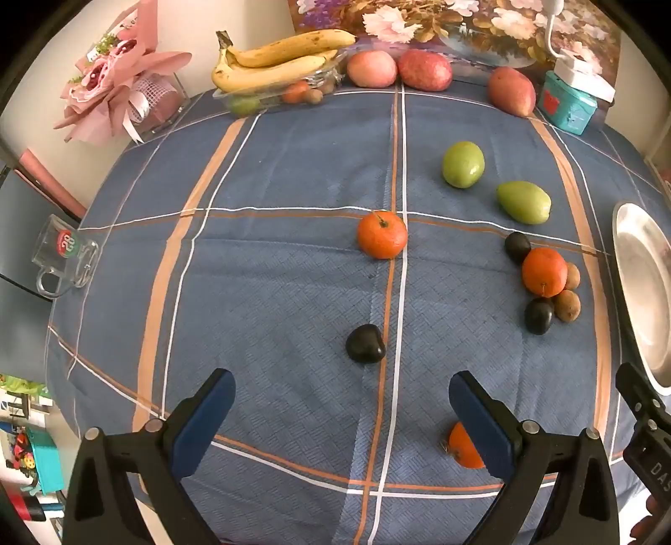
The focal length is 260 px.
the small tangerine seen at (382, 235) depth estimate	7.1 inches
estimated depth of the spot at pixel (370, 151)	9.4 inches
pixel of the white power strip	Can't see any white power strip
